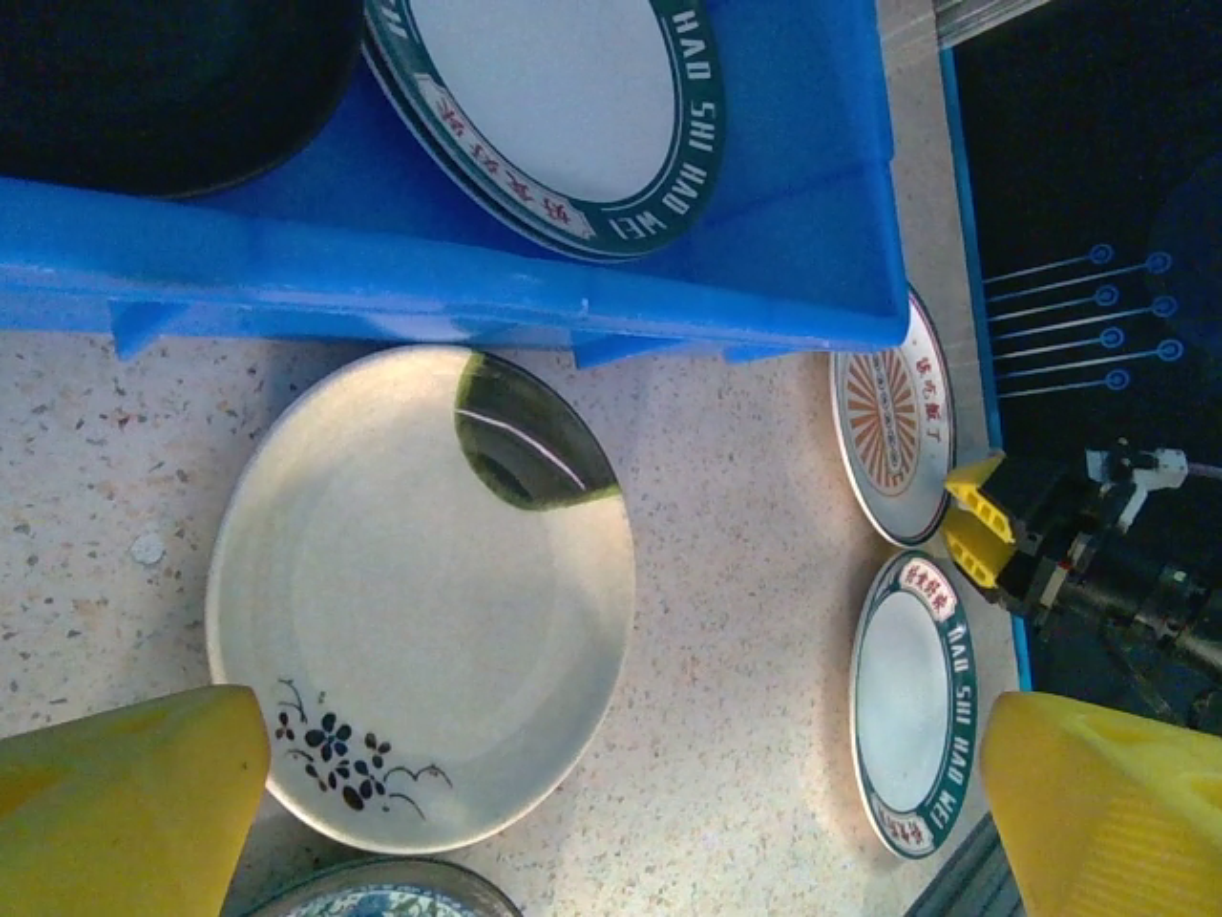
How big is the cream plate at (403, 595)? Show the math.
True size ≈ 14.7 cm
Edges: (362, 849), (477, 352)
Size in the image = √((477 − 362)² + (849 − 352)²) = 510 px
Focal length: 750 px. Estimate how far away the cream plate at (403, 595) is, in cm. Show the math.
Distance from the camera = focal length × true size ÷ size in the image = 750 × 14.7 ÷ 510 = 21.6 cm
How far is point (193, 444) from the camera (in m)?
0.195
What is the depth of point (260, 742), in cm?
9.4
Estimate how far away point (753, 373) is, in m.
0.390
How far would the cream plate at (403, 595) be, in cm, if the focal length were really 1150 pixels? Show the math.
Distance from the camera = focal length × true size ÷ size in the image = 1150 × 14.7 ÷ 510 = 33.1 cm
